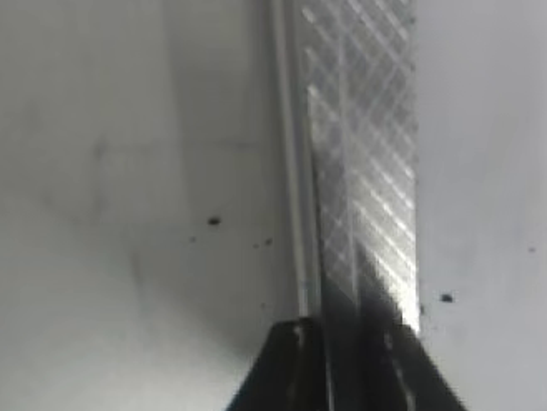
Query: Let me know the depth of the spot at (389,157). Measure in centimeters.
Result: About 10.9 cm
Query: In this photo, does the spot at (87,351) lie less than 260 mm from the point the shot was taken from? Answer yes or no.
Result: Yes
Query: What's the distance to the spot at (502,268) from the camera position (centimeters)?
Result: About 12.5 cm
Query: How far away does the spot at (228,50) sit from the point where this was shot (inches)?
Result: About 4.2 in
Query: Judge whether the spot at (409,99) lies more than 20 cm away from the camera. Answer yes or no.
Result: No
